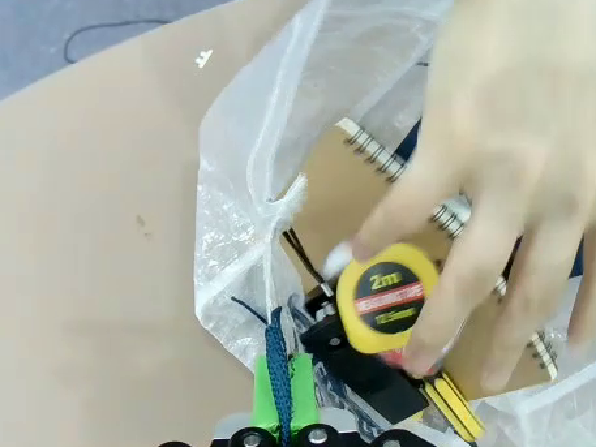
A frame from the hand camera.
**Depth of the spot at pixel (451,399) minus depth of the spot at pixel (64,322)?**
Roughly -0.080 m

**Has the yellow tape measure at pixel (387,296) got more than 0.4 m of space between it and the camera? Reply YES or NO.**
NO

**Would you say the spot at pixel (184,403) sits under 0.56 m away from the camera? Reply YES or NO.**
YES

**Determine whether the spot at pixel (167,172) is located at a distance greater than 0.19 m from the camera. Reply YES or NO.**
YES

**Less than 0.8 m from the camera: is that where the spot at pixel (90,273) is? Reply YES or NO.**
YES

